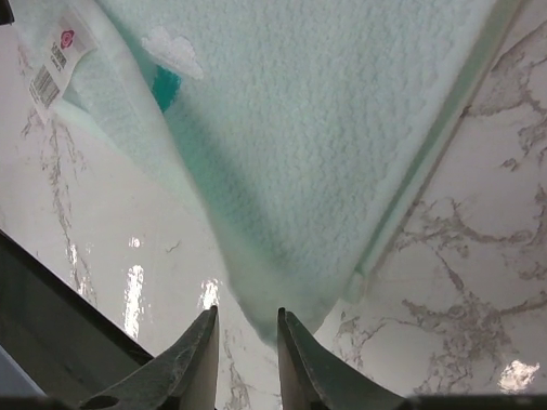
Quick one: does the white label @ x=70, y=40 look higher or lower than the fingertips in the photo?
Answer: Higher.
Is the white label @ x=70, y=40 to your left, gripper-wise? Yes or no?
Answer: Yes.
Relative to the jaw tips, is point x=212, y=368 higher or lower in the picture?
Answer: Lower.
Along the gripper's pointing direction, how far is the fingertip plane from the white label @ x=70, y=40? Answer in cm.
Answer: 12.9 cm.
